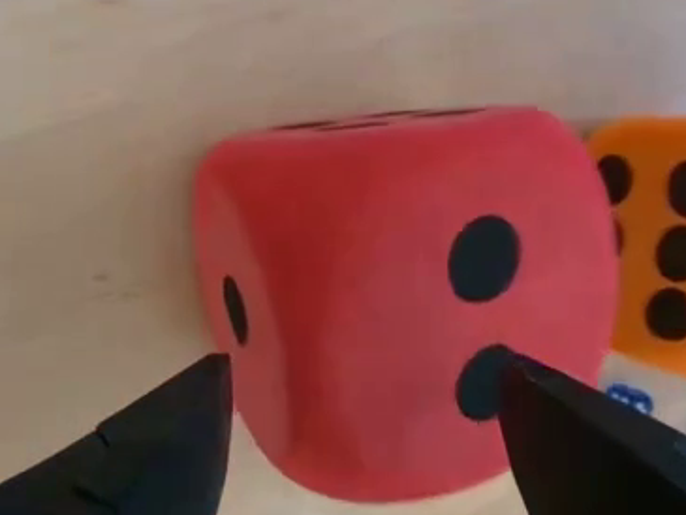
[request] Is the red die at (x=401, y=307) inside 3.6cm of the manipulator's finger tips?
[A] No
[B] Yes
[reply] [B]
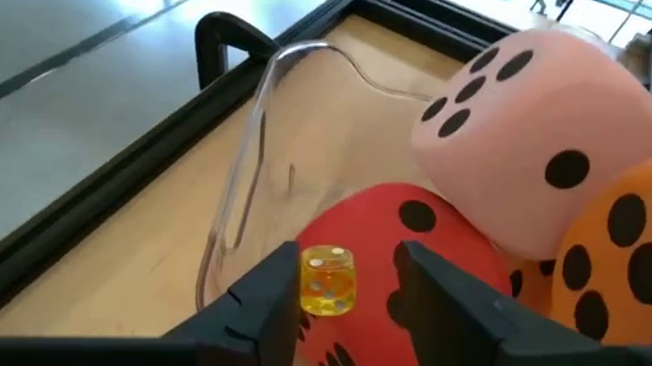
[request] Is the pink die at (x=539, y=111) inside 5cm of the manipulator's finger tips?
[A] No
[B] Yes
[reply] [A]
